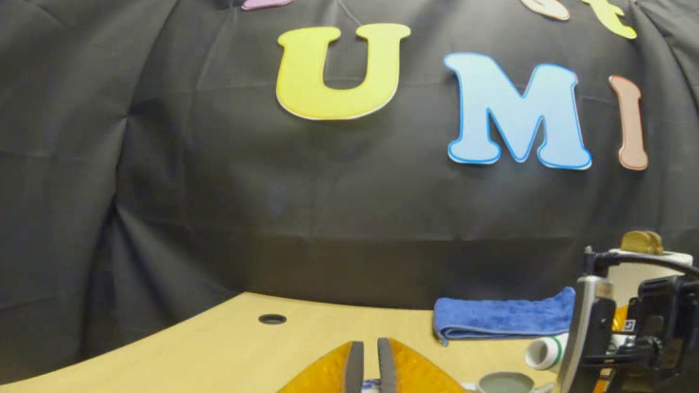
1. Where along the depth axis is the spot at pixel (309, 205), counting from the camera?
0.682 meters
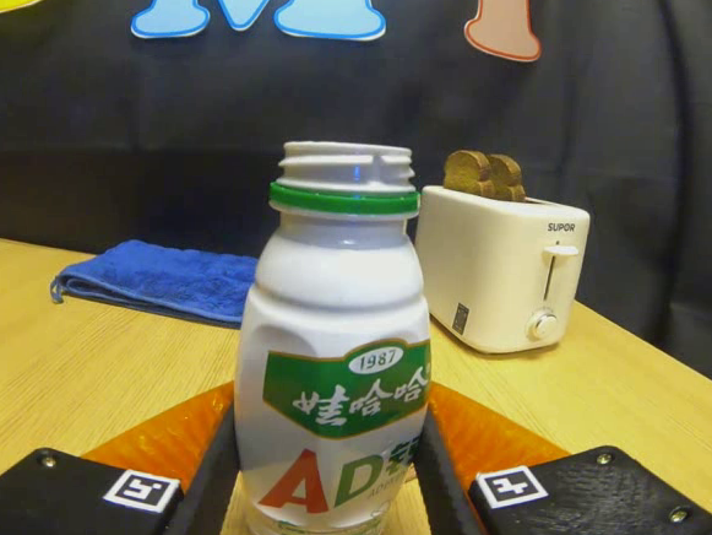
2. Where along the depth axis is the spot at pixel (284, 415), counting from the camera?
0.092 meters
